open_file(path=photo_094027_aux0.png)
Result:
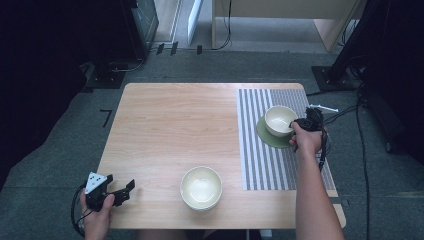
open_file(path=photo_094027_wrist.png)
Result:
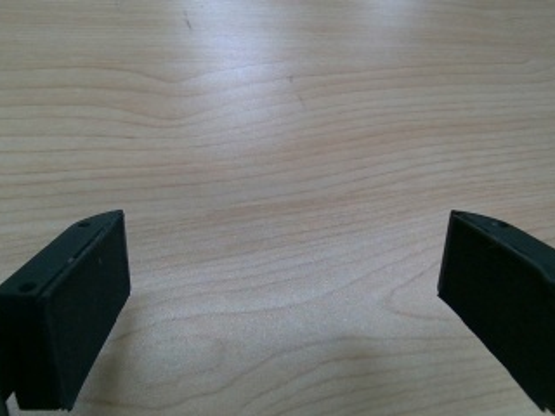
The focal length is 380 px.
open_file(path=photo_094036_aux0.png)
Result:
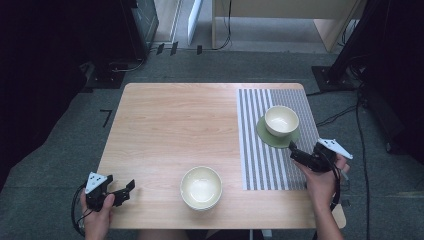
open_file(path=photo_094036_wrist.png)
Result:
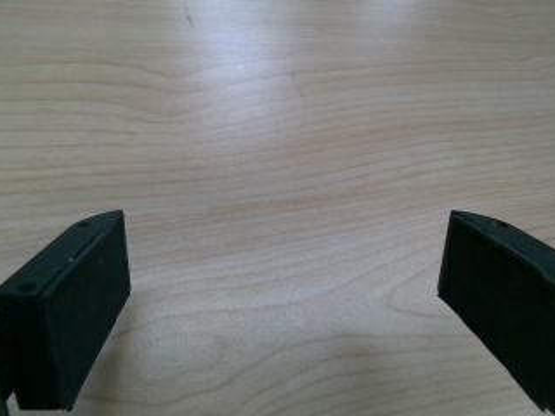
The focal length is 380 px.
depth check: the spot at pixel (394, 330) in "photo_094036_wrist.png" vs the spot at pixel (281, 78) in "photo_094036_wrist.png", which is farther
The spot at pixel (281, 78) in "photo_094036_wrist.png" is further away.

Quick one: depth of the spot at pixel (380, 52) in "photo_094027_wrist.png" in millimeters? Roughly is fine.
The spot at pixel (380, 52) in "photo_094027_wrist.png" sits about 216 mm away.

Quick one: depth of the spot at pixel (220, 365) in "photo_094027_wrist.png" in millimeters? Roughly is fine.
Around 105 mm.

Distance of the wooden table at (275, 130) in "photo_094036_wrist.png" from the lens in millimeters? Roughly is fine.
The camera is 160 mm from the wooden table at (275, 130) in "photo_094036_wrist.png".

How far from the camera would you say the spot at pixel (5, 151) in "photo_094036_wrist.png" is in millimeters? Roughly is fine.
The depth is 128 mm.

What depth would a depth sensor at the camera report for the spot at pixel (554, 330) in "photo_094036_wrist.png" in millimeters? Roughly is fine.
About 67 mm from the camera.

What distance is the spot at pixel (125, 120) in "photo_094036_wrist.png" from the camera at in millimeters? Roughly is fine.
Maybe 147 mm.

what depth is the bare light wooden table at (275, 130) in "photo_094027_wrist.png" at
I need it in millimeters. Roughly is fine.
Roughly 162 mm from the viewpoint.

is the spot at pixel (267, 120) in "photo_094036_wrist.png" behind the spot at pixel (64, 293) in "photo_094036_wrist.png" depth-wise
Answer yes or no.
yes

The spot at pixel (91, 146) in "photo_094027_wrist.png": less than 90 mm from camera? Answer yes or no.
no

